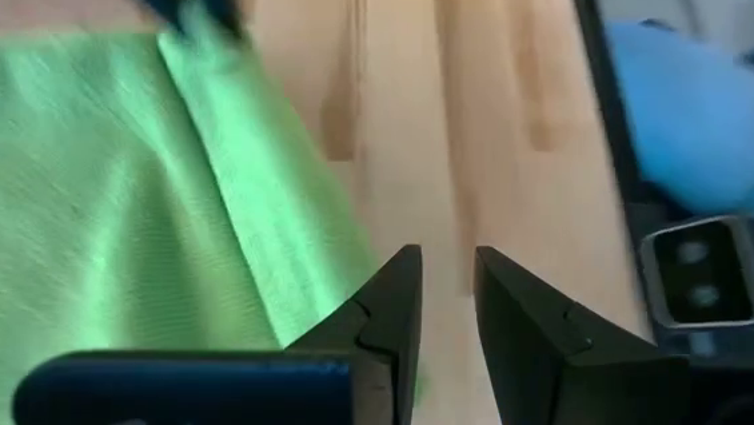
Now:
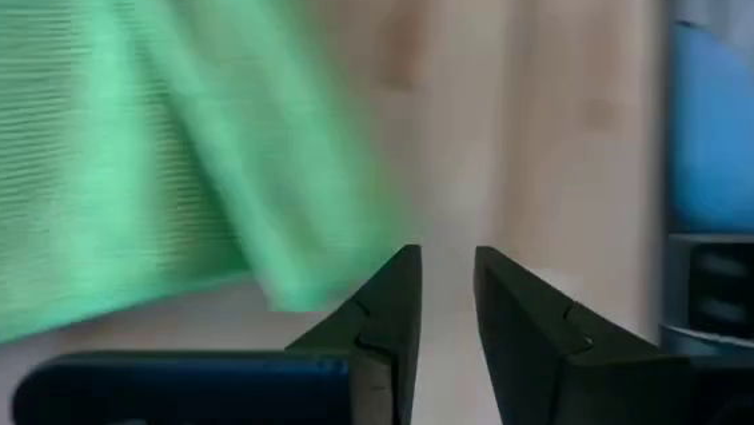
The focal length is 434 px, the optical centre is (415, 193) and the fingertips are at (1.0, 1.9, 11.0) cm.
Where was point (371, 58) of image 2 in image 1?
[313, 139]
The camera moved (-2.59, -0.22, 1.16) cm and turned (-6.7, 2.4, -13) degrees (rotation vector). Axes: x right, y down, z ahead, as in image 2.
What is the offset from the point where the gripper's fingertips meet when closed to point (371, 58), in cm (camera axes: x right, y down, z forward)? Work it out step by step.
Same point in image 1: (313, 139)
Lens distortion: small
Corrected for the turn = (313, 139) rotated by (6.7, -2.4, 13) degrees = (312, 61)
Shift in x = 312 - 371 = -59 px
Pixels from centre = 312 - 415 = -103 px
Depth = (focal length * move right - pixels from centre * move ahead) / shift = (434 * (-2.59) - (-103) * 1.16) / (-59) = (-1124.06 - (-119.48)) / (-59) = -1004.58 / (-59) = 17.0 cm
Right of the camera = (x - centre x) * depth / focal length = (371 - 415) * 17.0 / 434 = -1.7 cm
Down from the camera = (y - centre y) * depth / focal length = (58 - 193) * 17.0 / 434 = -5.3 cm
From the fingertips = (right, down, depth) - fingertips = (-1.7, -5.3, 17.0) - (1.0, 1.9, 11.0) = (-2.7, -7.2, 6.0) cm
Would the fingertips close on that exact spot? no
